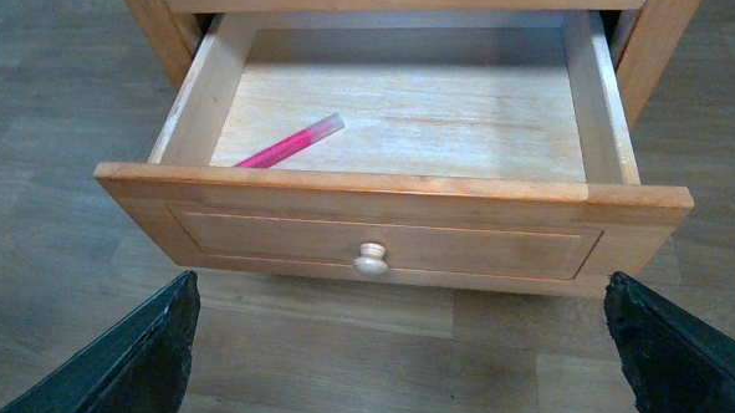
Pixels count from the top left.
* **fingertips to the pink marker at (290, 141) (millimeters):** 356
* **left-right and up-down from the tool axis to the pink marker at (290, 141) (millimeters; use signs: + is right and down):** -64, 130
